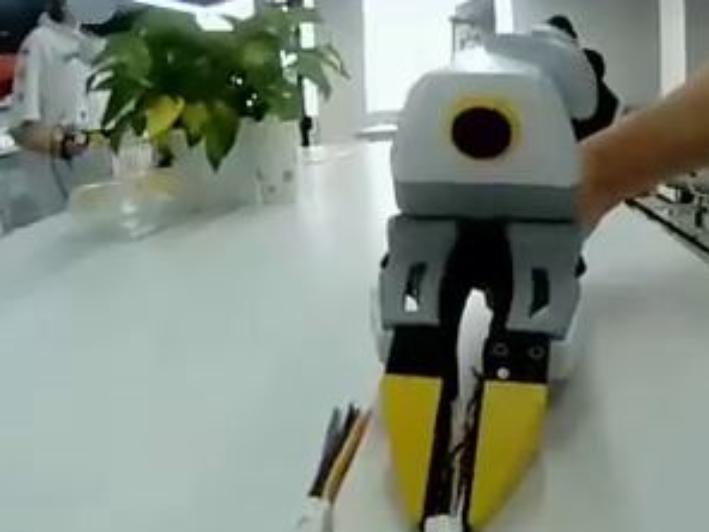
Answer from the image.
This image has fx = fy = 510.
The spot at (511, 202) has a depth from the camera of 20 centimetres.
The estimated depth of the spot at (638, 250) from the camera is 38 centimetres.
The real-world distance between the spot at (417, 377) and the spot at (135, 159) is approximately 69 centimetres.
